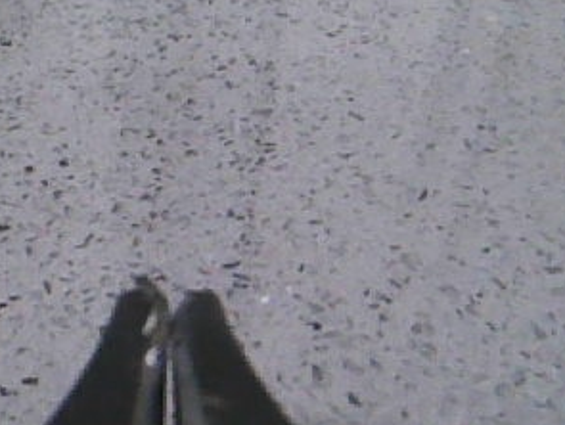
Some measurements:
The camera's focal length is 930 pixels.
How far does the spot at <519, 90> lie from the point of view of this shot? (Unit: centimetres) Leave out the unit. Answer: 23.6
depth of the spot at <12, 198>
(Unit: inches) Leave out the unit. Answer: 7.5
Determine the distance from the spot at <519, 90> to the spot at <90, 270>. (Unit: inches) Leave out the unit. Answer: 4.6
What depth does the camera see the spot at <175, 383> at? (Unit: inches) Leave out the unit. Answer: 3.7
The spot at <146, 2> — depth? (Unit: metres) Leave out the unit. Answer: 0.250
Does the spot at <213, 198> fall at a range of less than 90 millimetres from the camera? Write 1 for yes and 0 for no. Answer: 0
